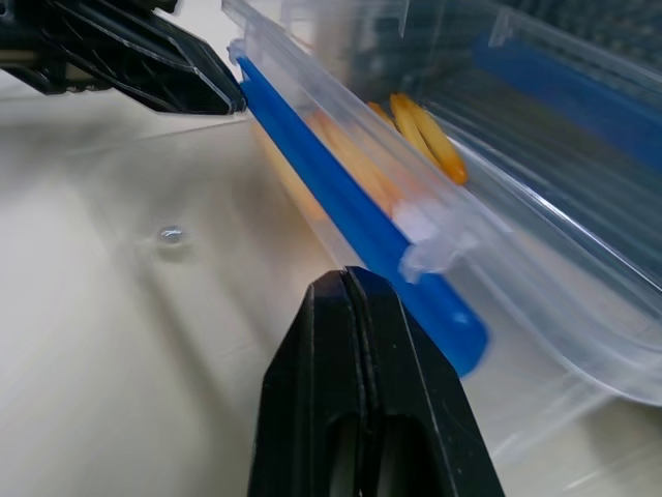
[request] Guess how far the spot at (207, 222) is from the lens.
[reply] approximately 8.3 inches
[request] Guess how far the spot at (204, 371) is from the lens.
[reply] approximately 6.0 inches
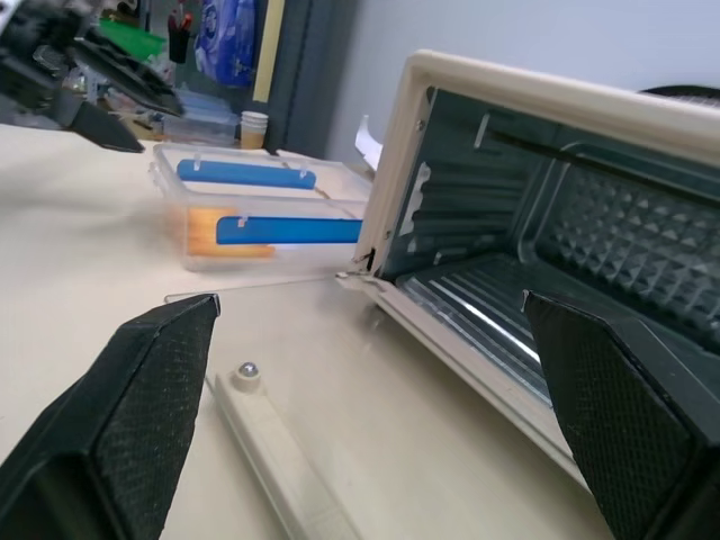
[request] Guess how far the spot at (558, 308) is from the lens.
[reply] approximately 3.4 inches
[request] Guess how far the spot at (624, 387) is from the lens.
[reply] approximately 2.6 inches
